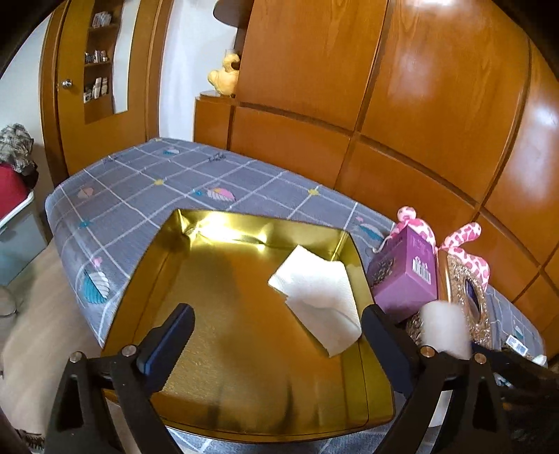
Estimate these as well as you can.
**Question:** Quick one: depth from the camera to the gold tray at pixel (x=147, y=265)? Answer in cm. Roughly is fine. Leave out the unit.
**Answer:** 23

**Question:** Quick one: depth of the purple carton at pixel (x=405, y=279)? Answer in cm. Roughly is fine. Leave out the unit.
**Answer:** 21

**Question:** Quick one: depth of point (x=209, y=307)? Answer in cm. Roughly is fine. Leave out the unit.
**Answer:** 25

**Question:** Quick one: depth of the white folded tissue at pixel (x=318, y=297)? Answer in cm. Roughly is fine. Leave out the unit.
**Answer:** 27

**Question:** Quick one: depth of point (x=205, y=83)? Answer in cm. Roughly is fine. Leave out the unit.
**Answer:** 111

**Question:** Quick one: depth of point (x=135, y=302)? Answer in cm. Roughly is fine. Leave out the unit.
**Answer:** 20

